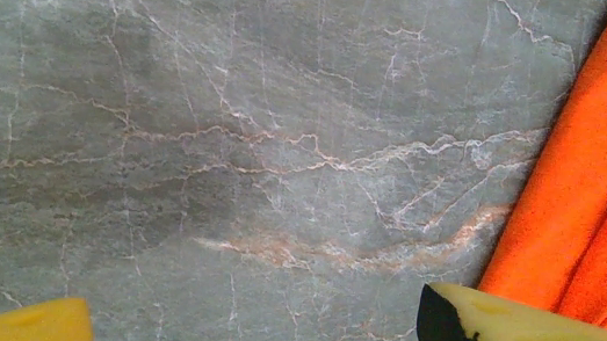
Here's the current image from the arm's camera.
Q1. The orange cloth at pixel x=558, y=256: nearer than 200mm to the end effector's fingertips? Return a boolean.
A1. true

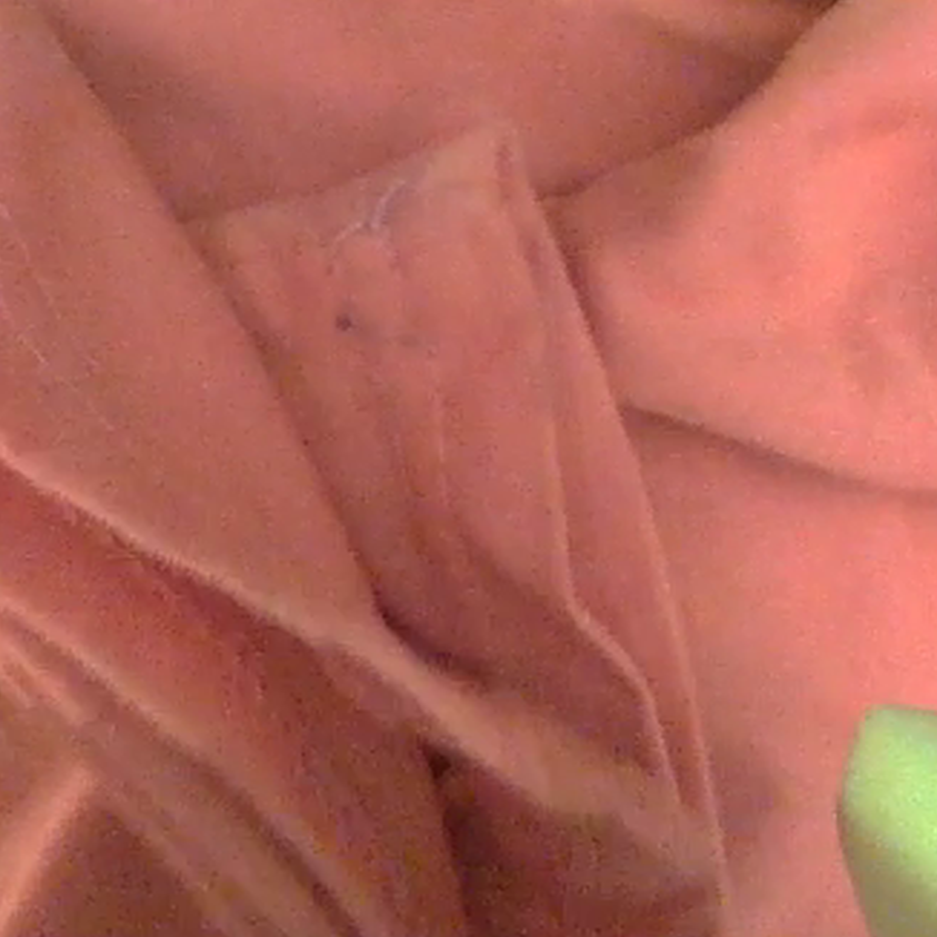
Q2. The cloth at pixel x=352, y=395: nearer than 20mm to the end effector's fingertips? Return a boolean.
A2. false

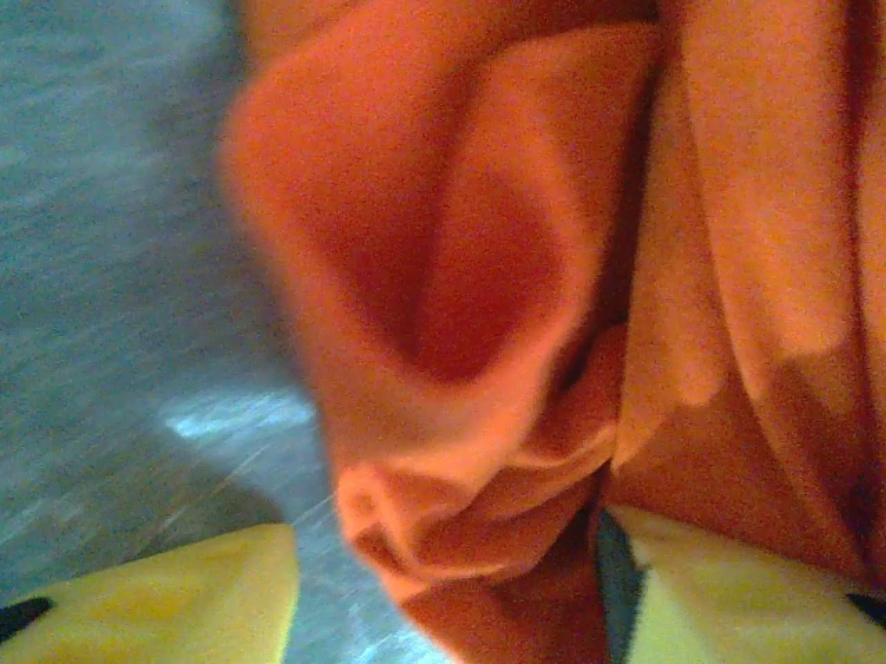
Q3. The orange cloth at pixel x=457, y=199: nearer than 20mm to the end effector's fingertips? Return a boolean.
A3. false

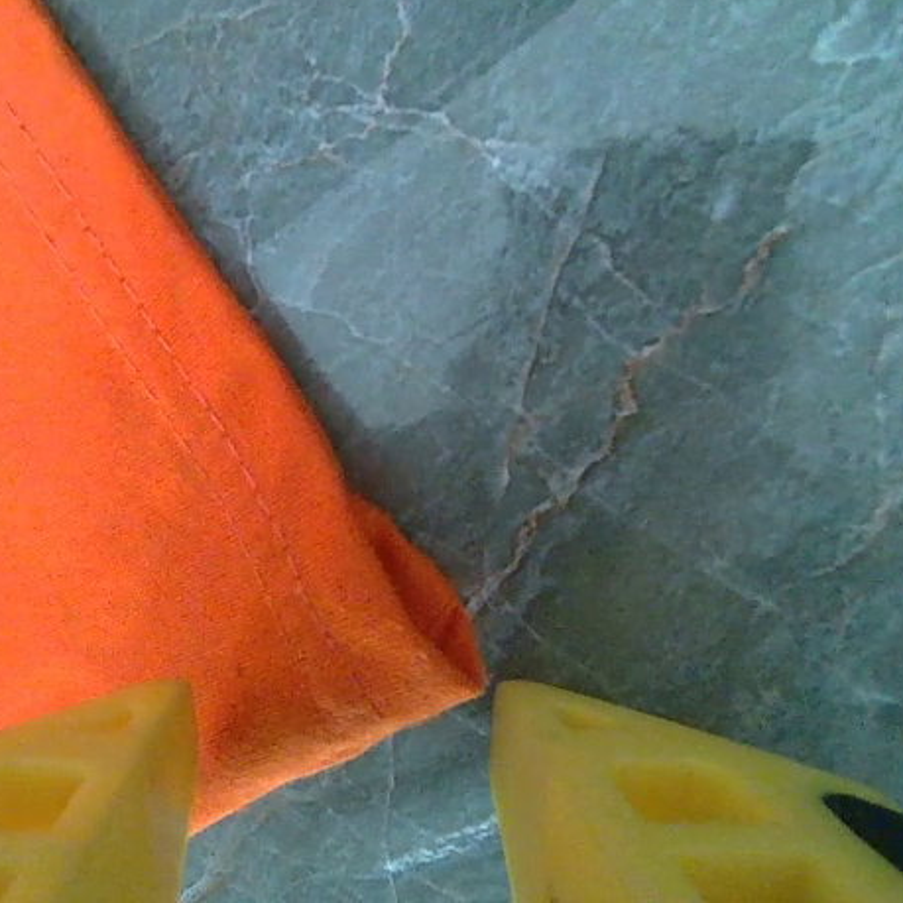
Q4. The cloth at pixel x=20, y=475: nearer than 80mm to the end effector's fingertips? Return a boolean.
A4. true

